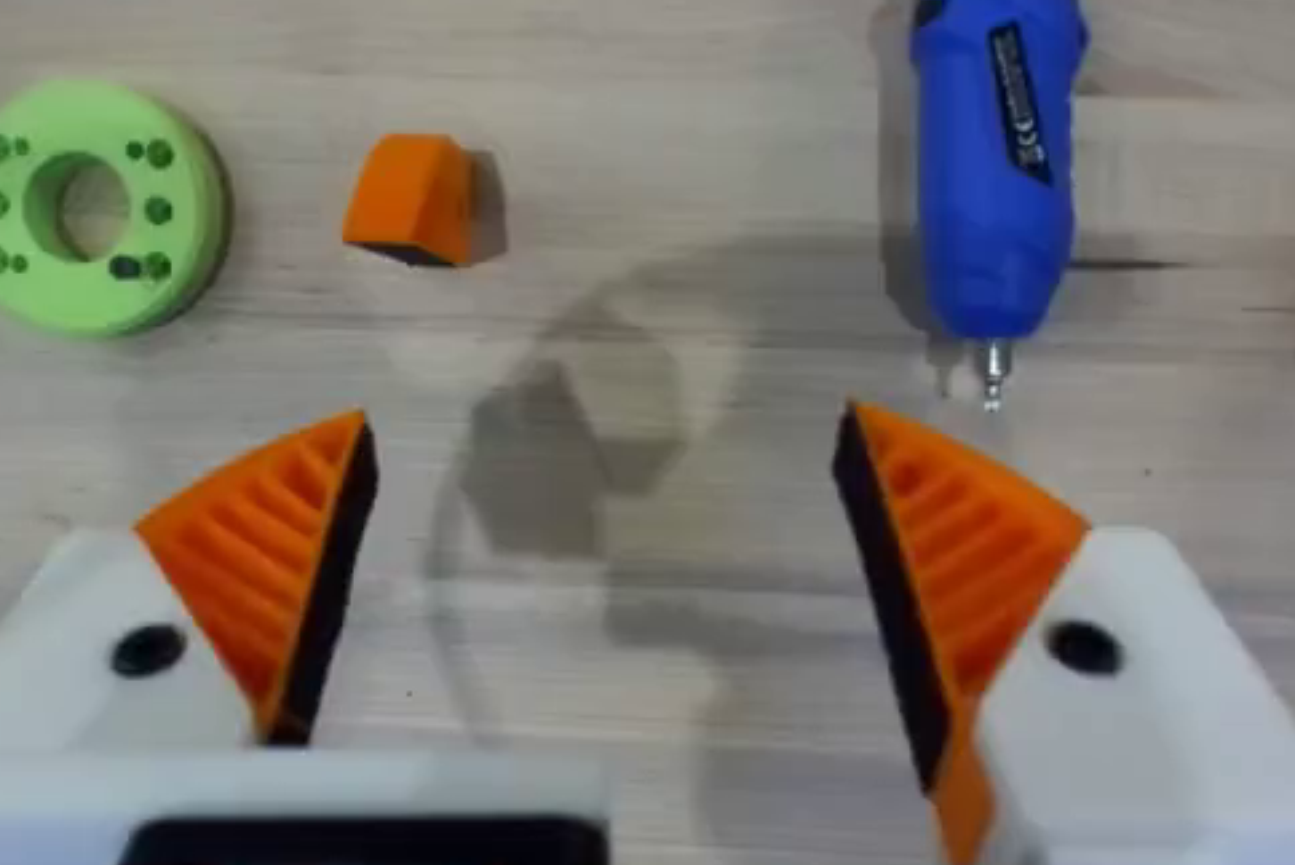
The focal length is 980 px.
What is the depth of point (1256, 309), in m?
0.342
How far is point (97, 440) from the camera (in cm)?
36.1
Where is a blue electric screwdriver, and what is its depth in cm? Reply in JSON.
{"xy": [1002, 36], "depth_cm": 30.1}
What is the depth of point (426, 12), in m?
0.348
